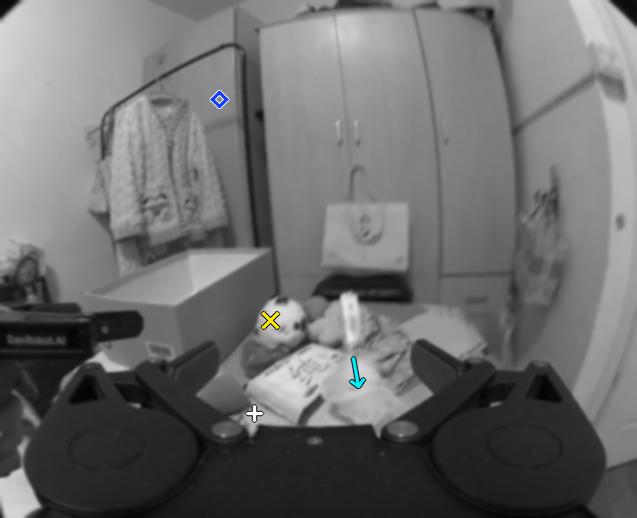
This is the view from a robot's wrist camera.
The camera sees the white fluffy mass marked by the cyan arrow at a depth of 25.2 cm.
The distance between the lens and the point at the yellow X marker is 38.5 cm.
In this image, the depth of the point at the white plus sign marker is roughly 28.4 cm.
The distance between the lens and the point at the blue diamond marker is 125.4 cm.
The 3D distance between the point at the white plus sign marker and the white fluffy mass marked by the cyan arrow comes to 11.6 cm.
